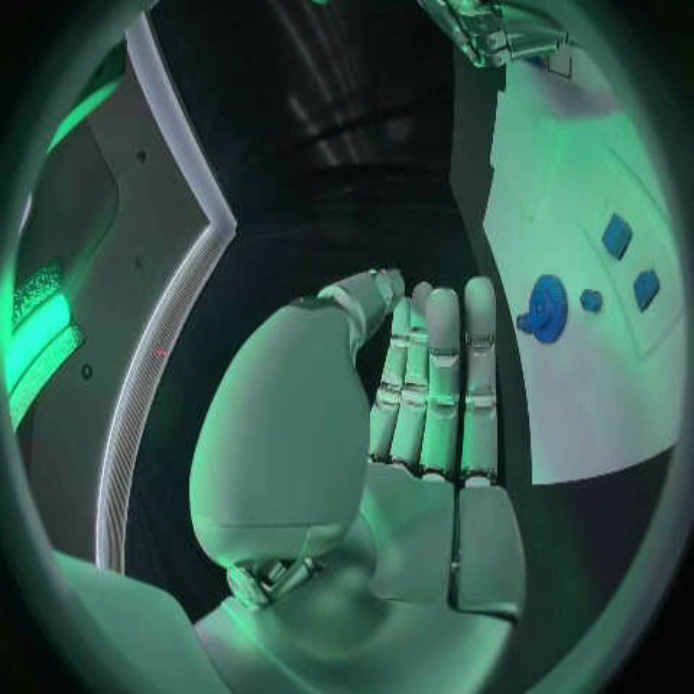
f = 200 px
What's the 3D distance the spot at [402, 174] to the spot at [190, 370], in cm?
159.3 cm

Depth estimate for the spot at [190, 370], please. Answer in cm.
100.8 cm

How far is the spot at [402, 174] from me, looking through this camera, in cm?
91.6 cm

